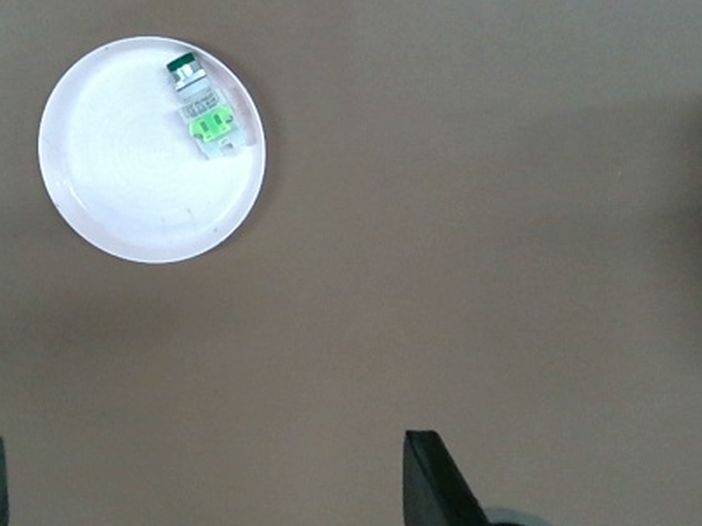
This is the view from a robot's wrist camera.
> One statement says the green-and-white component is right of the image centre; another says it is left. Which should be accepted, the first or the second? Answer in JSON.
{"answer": "the second"}
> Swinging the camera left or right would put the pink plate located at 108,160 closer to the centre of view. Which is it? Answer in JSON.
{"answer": "left"}
